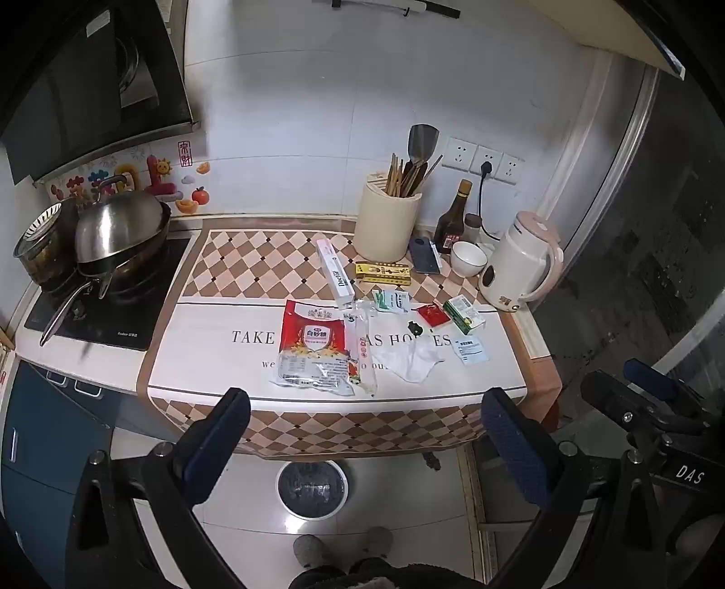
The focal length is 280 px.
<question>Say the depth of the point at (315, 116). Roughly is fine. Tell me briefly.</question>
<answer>The point at (315, 116) sits about 58 cm away.</answer>
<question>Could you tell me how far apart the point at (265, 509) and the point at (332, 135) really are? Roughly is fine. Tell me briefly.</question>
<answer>approx 136 cm</answer>
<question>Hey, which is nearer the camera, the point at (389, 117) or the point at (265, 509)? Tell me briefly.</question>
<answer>The point at (389, 117) is the nearer one.</answer>
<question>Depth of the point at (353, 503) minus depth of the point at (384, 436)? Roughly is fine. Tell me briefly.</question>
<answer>by 37 cm</answer>
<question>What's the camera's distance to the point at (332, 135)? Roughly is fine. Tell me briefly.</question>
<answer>About 62 cm.</answer>
